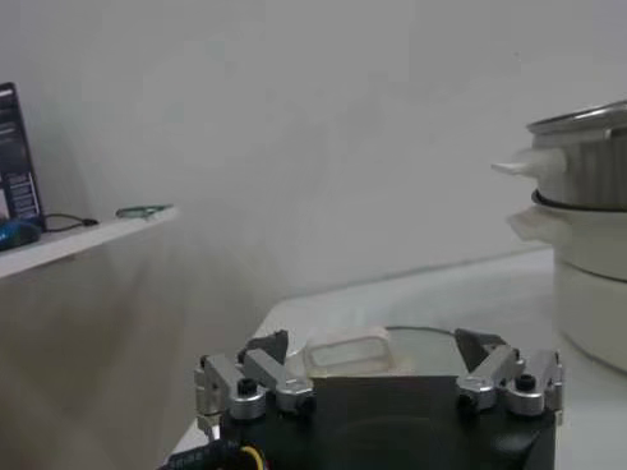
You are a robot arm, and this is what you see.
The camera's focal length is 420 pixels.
Say how far point (404, 38) is from point (100, 93). Use millimeters.
547

How far off is point (404, 38) from whoever took this picture in millimeters?
662

Estimate how far from the lens point (100, 93) is. Use millimeters.
791

Estimate how far from the lens point (442, 142) is. Use millimeters.
684

